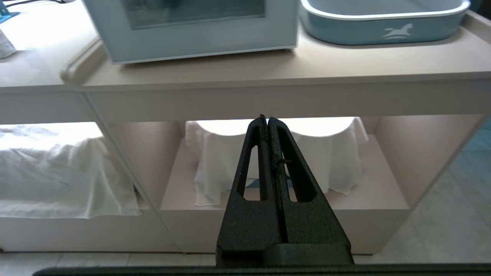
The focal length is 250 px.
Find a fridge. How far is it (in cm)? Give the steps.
Position in the image: (191, 38)
Edges: (96, 31), (297, 31)
Size in pixels = 297 - 96 = 201 px
Actual size ~ 37.6 cm
Depth = focal length * actual size / size in pixels = 250 * 37.6 / 201 = 46.8 cm
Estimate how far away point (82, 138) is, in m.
0.794
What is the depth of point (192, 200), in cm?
86.1
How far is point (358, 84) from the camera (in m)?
0.463
